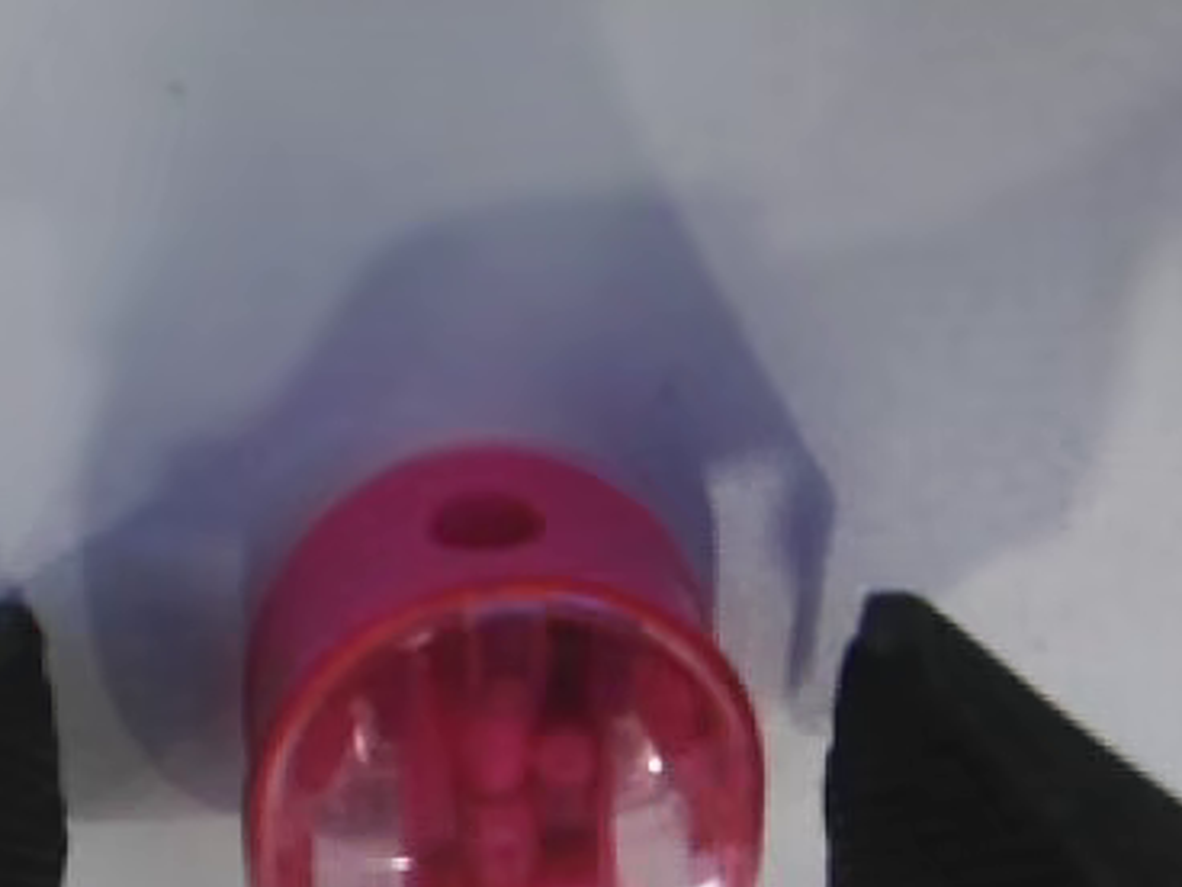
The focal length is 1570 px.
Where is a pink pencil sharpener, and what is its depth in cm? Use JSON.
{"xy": [512, 760], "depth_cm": 10.9}
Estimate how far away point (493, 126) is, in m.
0.105
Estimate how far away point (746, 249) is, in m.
0.111
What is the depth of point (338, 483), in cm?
11.5
